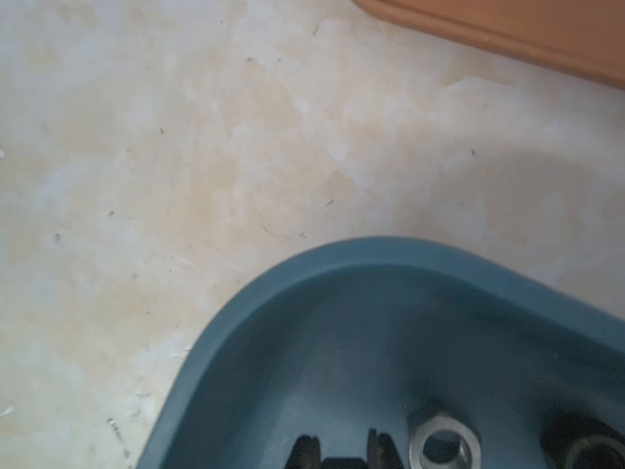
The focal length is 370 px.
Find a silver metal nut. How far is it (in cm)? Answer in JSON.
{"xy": [443, 440], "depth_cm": 13.1}
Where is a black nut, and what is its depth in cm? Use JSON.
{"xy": [592, 465], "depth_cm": 12.0}
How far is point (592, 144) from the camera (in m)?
0.133
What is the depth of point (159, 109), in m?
0.152
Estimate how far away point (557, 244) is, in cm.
13.3
